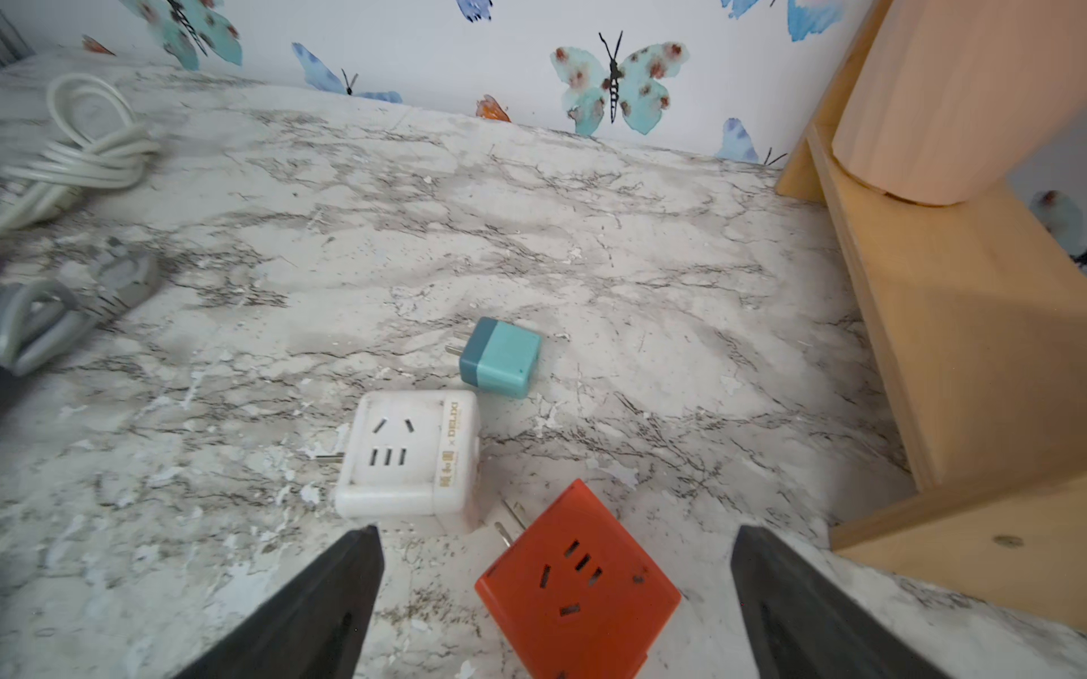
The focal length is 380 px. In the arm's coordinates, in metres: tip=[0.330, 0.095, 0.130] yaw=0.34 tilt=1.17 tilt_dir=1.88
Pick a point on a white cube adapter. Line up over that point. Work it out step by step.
White cube adapter: pixel (413, 455)
Going straight down, the gripper lands at: (534, 597)
Gap right in the picture ≈ -0.057 m
Gap up in the picture ≈ 0.051 m
Picture right, in the arm's axes = (cos(yaw), sin(yaw)) = (cos(0.34), sin(0.34)) = (0.943, 0.333)
Picture up, in the arm's axes = (-sin(yaw), cos(yaw)) = (-0.333, 0.943)
Move = gap right * picture right + gap up * picture up = -0.057 * (0.943, 0.333) + 0.051 * (-0.333, 0.943) = (-0.071, 0.029) m
Target = tip + move = (0.330, 0.095) + (-0.071, 0.029) = (0.259, 0.124) m
Distance to move = sqrt((-0.071)^2 + 0.029^2) = 0.077 m
Lined up before moving (within 0.02 m)? 0.077 >= 0.02, so no
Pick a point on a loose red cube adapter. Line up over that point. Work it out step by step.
Loose red cube adapter: pixel (578, 582)
Going straight down, the gripper lands at: (534, 597)
Gap right in the picture ≈ 0.017 m
Gap up in the picture ≈ 0.005 m
Picture right, in the arm's axes = (cos(yaw), sin(yaw)) = (cos(0.34), sin(0.34)) = (0.943, 0.333)
Picture up, in the arm's axes = (-sin(yaw), cos(yaw)) = (-0.333, 0.943)
Move = gap right * picture right + gap up * picture up = 0.017 * (0.943, 0.333) + 0.005 * (-0.333, 0.943) = (0.014, 0.010) m
Target = tip + move = (0.330, 0.095) + (0.014, 0.010) = (0.344, 0.105) m
Distance to move = sqrt(0.014^2 + 0.010^2) = 0.017 m
Lined up before moving (within 0.02 m)? 0.017 < 0.02, so yes
